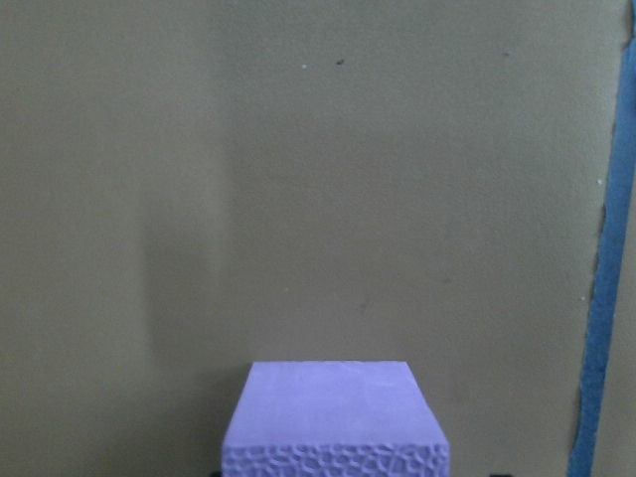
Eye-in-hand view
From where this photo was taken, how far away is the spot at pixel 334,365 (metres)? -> 0.179 metres
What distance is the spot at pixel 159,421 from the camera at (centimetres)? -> 18.4 centimetres
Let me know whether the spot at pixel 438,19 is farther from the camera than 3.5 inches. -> yes
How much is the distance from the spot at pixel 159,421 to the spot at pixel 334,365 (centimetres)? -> 7.4 centimetres
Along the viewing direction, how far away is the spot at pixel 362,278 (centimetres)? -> 17.9 centimetres
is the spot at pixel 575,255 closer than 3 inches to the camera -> no
